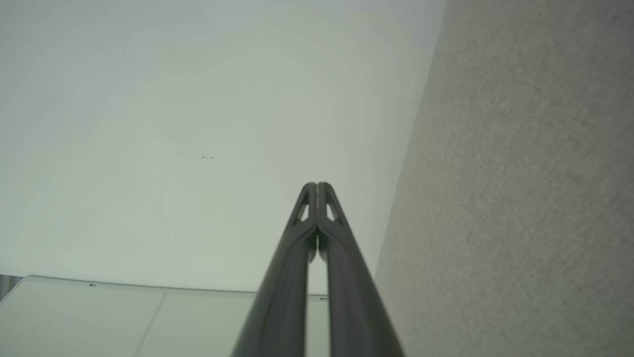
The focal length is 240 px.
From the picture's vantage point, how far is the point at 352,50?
0.452 metres

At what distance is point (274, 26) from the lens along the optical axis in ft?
1.433

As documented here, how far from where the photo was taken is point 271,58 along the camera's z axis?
45.3 cm

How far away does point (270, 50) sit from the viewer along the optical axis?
1.471 feet

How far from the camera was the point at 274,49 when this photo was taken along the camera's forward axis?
0.448 m
